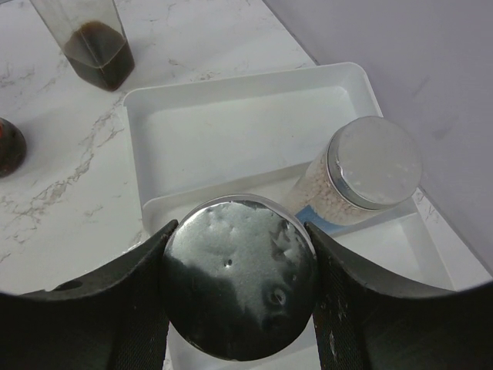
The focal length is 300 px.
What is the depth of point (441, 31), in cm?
26.2
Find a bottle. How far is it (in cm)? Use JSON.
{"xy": [86, 27], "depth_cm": 27.0}
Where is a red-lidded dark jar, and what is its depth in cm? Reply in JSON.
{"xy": [12, 142], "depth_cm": 29.1}
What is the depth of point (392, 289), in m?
0.066
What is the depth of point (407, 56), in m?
0.301
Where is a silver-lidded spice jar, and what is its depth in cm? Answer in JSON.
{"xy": [239, 269], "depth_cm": 11.0}
